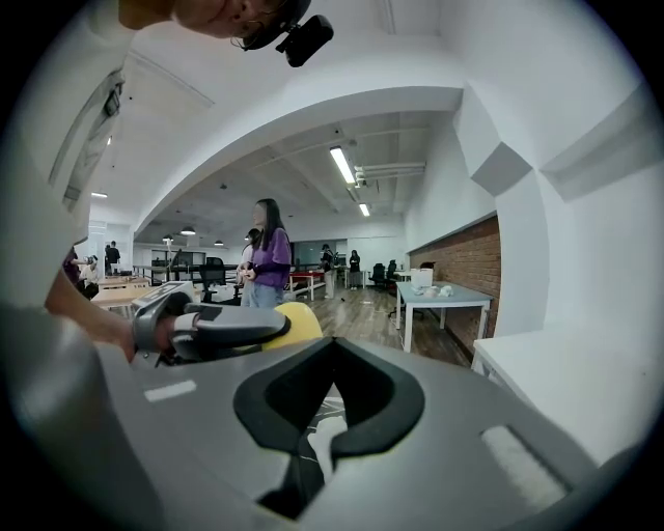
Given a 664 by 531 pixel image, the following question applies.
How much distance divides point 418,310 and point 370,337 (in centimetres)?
148.3

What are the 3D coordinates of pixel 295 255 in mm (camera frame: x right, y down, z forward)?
(-1658, -314, 6507)

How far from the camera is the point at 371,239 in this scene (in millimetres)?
5824

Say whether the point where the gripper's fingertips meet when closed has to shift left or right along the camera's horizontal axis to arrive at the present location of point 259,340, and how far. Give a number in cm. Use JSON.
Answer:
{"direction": "left", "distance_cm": 5.3}

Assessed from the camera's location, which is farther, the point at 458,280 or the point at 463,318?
the point at 458,280

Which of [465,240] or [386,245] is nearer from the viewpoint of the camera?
[465,240]

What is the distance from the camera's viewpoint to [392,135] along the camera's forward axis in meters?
2.13

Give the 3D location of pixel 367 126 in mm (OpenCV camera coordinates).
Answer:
(518, -2128, 1946)

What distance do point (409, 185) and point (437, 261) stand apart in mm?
2252

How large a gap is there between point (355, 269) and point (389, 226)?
2.08 m

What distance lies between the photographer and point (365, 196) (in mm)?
4632

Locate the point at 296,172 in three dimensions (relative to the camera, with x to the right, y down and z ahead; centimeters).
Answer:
(-96.5, -229.1, 359.0)

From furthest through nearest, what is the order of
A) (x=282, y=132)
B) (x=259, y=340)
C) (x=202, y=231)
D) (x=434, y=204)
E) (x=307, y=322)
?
1. (x=202, y=231)
2. (x=434, y=204)
3. (x=282, y=132)
4. (x=307, y=322)
5. (x=259, y=340)

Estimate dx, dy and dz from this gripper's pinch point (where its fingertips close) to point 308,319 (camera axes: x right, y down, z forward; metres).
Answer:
(-0.018, 0.001, 0.037)

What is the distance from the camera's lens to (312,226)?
621.9 centimetres

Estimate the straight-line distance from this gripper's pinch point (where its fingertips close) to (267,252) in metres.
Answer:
1.15

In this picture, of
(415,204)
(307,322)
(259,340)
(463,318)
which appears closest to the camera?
(259,340)

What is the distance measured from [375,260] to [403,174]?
3554 mm

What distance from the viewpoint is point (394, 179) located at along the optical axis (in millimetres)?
3496

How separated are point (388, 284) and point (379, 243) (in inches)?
62.60

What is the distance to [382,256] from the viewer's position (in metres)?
5.78

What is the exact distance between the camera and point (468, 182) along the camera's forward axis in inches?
43.26

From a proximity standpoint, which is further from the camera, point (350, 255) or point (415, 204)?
point (350, 255)

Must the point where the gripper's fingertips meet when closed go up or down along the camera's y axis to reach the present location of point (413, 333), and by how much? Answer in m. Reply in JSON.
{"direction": "down", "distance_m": 1.000}

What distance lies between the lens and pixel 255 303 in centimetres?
115.4

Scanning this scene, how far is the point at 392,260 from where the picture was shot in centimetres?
549.9

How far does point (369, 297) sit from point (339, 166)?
3.62 m
